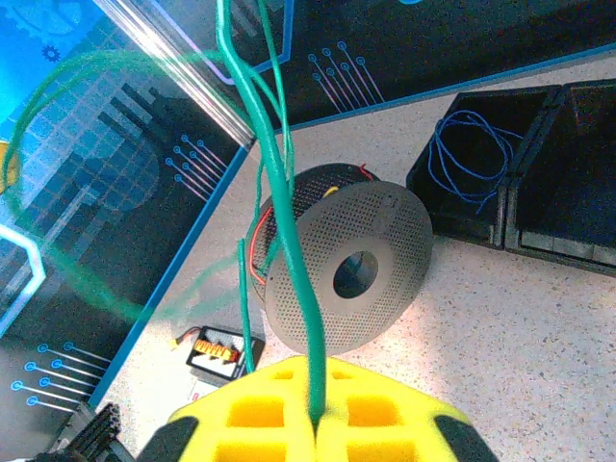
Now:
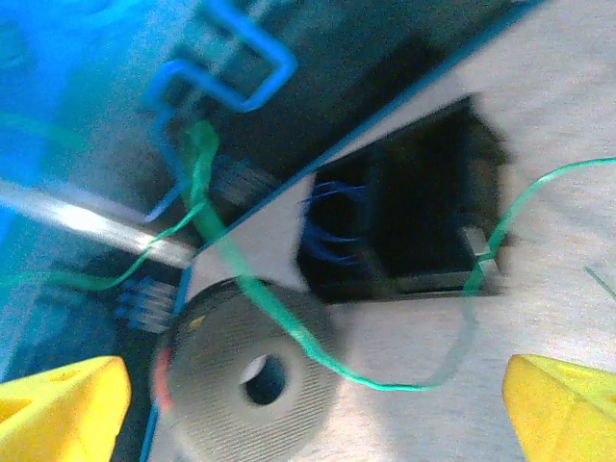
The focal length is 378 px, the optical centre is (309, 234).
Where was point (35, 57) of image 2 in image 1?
out of view
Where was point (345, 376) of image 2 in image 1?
[415, 303]
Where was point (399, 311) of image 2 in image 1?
[501, 264]
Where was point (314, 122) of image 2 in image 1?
[461, 46]
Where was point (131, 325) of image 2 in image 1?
[174, 179]
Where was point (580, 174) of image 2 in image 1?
out of view
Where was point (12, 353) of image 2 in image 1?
[62, 158]
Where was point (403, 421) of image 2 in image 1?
[473, 362]
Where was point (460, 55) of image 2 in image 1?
out of view
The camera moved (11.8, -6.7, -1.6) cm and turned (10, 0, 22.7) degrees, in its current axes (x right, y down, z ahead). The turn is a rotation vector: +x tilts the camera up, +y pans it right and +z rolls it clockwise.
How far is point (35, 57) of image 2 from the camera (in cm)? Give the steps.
In image 1: out of view, so can't triangulate
Depth by eye ≈ 57.3 cm
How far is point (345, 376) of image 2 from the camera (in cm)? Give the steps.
In image 1: (415, 303)
Lens distortion: small
With the camera's turn undone = (415, 303) rotated by (-10, 0, -22.7) degrees = (451, 323)
Shift in x = 451 − 345 = 106 px
Pixels from centre = 451 − 309 = 142 px
Depth = (focal length × move right − pixels from centre × move ahead) / shift = (378 × 11.8 − 142 × (-1.6)) / 106 = (4460.4 − (-227.2)) / 106 = 4687.6 / 106 = 44.2 cm
